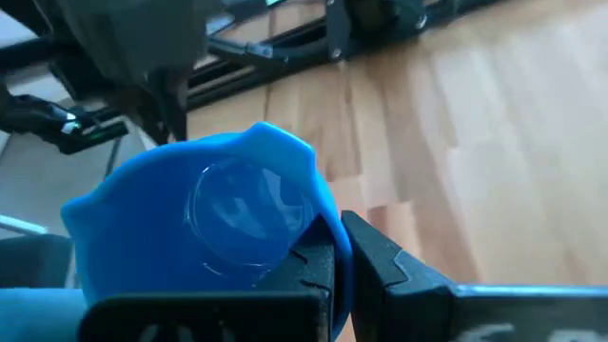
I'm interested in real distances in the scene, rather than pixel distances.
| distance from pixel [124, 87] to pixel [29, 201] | 287.9 cm |
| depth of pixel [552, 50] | 30.7 cm |
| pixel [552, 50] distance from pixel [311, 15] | 31.4 cm |
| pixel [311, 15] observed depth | 47.2 cm |
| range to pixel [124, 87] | 17.7 cm |
